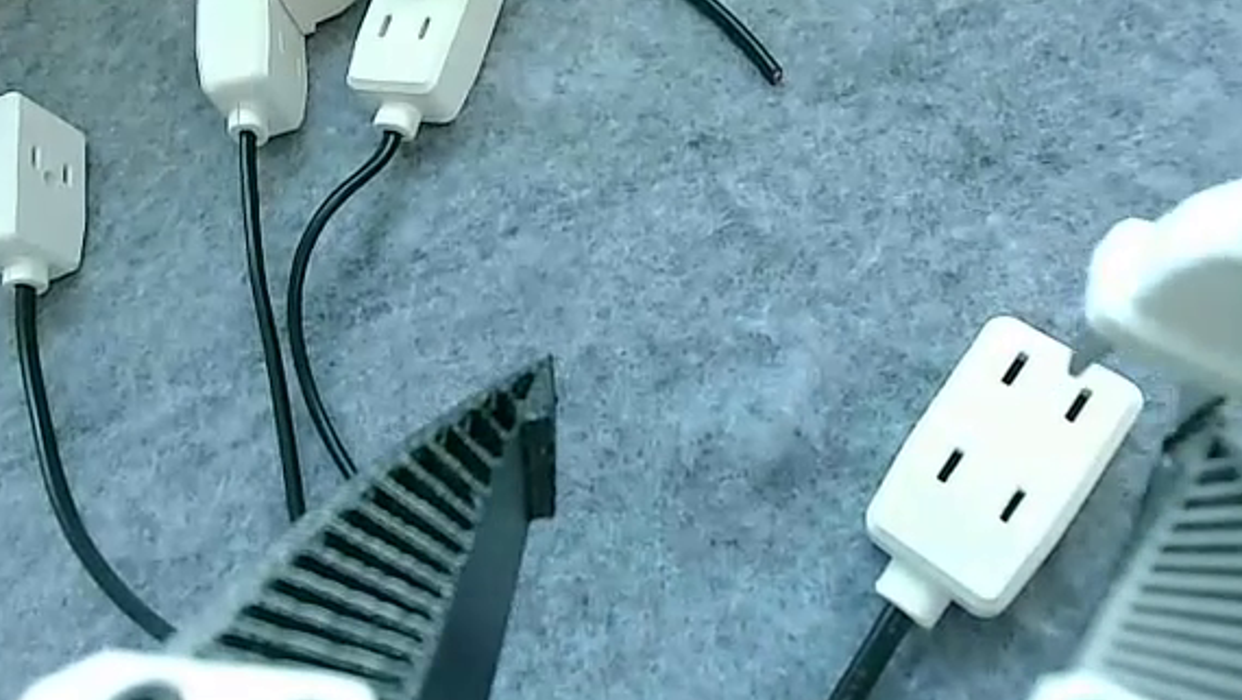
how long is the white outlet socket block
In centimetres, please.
4.9
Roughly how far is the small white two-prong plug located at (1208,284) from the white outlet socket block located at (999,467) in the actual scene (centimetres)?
9.4
